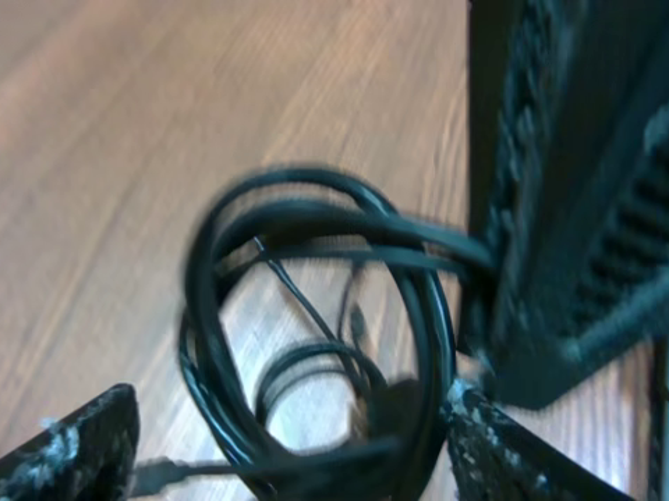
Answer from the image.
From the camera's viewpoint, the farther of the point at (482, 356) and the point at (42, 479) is the point at (482, 356).
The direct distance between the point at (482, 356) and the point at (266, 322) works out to 0.301 m.
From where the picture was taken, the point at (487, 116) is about 0.088 m away.
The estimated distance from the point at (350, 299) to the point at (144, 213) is 0.221 m.
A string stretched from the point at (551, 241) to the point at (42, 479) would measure 0.082 m.
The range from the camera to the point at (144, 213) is 0.434 m.
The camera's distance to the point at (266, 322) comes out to 0.379 m.
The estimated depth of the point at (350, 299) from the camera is 0.387 m.
